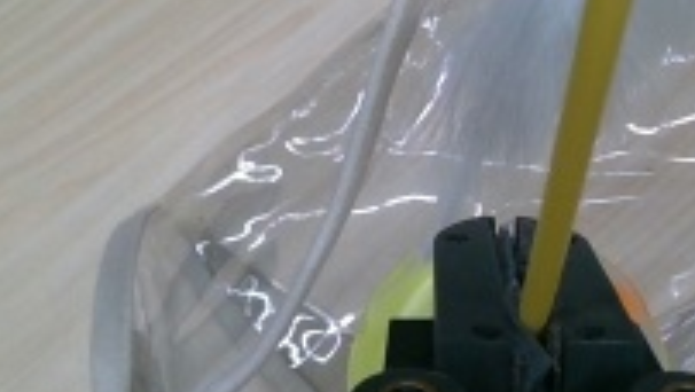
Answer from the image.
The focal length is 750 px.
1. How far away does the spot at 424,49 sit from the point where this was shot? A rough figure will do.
34 centimeters.
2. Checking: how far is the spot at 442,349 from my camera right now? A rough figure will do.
9 centimeters.
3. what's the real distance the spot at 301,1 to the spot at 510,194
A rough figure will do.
14 centimeters.
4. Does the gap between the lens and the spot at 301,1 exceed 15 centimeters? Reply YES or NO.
YES.
